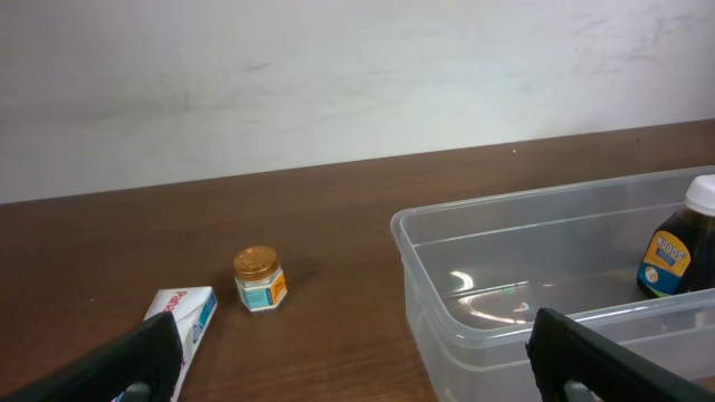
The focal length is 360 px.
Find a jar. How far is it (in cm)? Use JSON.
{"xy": [259, 278], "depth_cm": 31.8}
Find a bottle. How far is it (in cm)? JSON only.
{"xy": [676, 271], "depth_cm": 28.9}
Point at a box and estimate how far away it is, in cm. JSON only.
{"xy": [509, 255], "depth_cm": 32.3}
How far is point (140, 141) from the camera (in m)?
0.562
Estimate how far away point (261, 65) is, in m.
0.543
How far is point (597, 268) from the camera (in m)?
0.348
